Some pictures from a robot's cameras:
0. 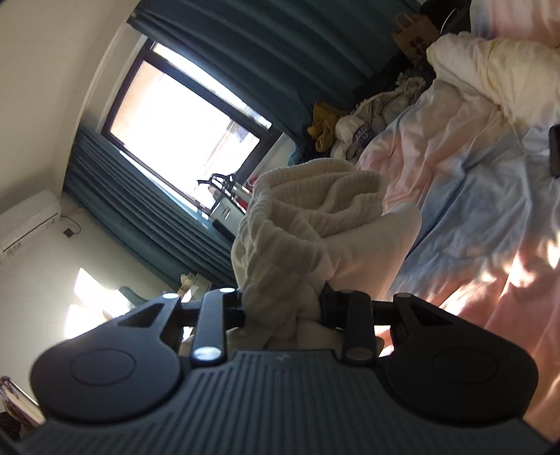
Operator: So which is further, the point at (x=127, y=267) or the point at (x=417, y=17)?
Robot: point at (x=127, y=267)
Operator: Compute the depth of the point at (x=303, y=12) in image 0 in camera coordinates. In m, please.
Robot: 1.29
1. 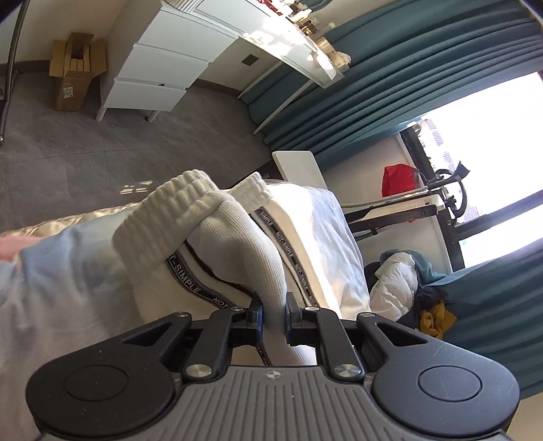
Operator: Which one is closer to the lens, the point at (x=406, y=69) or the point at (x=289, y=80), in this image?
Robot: point at (x=406, y=69)
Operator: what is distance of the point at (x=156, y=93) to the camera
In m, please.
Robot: 0.88
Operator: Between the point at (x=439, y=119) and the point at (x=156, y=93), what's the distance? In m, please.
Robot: 1.64
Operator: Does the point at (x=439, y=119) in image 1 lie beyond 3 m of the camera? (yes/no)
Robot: No.
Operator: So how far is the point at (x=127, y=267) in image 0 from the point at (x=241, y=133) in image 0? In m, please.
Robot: 1.57
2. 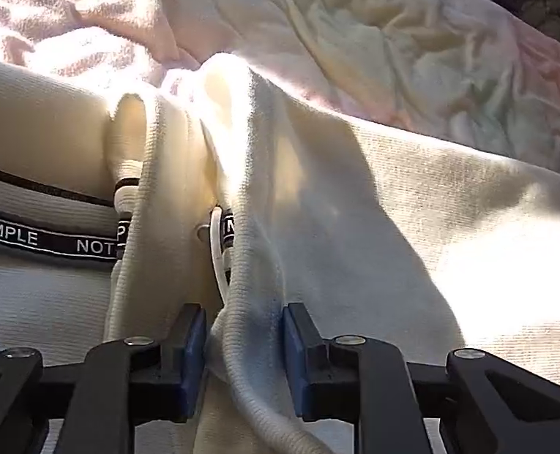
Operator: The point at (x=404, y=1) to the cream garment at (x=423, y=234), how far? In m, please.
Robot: 0.32
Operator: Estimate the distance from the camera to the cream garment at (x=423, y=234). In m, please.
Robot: 0.25
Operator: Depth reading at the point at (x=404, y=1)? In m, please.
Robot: 0.49
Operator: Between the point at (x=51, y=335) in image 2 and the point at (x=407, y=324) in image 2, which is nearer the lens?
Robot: point at (x=51, y=335) in image 2
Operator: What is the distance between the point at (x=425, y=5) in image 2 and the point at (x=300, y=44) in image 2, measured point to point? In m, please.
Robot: 0.19
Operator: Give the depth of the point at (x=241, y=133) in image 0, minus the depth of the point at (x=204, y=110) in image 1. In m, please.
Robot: 0.49
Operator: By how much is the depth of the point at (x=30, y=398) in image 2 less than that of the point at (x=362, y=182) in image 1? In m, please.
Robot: 1.49
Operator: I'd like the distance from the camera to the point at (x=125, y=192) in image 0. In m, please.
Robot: 1.94
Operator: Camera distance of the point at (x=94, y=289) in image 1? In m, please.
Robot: 0.19
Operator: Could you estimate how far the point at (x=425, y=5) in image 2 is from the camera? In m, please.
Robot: 0.50
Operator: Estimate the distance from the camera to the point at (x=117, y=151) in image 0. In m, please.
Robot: 1.81
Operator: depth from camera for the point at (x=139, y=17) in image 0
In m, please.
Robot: 1.32
